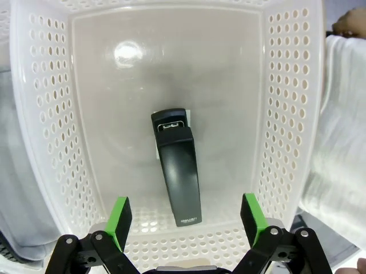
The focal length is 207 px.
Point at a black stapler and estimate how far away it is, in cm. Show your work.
Position in the image: (178, 173)
Endpoints: (162, 169), (196, 164)
Span in the image = sqrt((196 - 162)^2 + (169 - 164)^2) = 34 px
Actual span ≈ 2.7 cm
Depth = focal length * actual span / span in the image = 207 * 2.7 / 34 = 16.4 cm
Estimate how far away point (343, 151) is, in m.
0.26
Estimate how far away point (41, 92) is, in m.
0.12
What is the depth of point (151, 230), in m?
0.23
